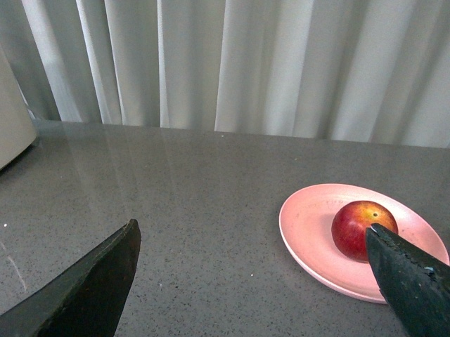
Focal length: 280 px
Query: fingertips short of the apple @ 357,226 after moving the gripper 0.1 m forward?
Result: yes
Query: Which horizontal direction must the apple @ 357,226 itself travel to be centred in the picture?
Result: left
Query: In which horizontal direction in the image should the gripper be moved to line up with the plate @ 309,232?
Result: right
